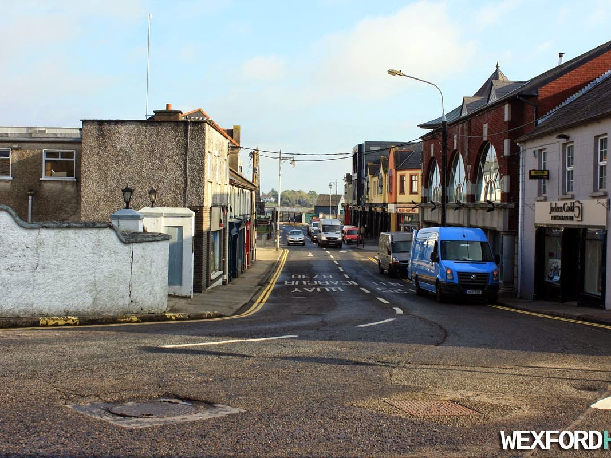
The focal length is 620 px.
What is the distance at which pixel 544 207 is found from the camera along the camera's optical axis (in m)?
22.6

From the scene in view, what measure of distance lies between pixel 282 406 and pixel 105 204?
17.3 meters

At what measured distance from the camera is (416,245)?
2582 cm

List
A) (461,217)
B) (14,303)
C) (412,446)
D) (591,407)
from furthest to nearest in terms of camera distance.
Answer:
(461,217), (14,303), (591,407), (412,446)

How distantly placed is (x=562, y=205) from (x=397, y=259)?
49.3 feet

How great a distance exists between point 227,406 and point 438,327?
8471 mm

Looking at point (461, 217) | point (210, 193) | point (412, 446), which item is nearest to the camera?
point (412, 446)

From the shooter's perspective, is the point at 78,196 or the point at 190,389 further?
the point at 78,196

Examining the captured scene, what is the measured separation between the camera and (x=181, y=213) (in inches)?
804

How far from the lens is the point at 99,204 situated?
73.2ft

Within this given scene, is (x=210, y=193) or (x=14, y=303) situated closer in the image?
(x=14, y=303)

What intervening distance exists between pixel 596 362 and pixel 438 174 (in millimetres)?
30940

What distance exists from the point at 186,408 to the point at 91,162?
17.4 m

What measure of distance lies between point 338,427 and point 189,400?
6.20 ft

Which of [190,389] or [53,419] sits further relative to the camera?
[190,389]

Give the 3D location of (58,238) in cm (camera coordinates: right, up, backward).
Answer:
(-577, -22, -1457)

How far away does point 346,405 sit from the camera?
22.5ft

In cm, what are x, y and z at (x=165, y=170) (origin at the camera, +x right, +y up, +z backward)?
(-503, 209, -2242)

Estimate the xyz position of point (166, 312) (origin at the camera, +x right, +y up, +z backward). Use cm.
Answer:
(-358, -217, -1612)

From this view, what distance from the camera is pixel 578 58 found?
28157 millimetres

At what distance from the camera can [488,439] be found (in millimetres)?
5779

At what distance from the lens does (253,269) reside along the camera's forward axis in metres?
38.6

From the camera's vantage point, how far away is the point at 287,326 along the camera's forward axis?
13961mm
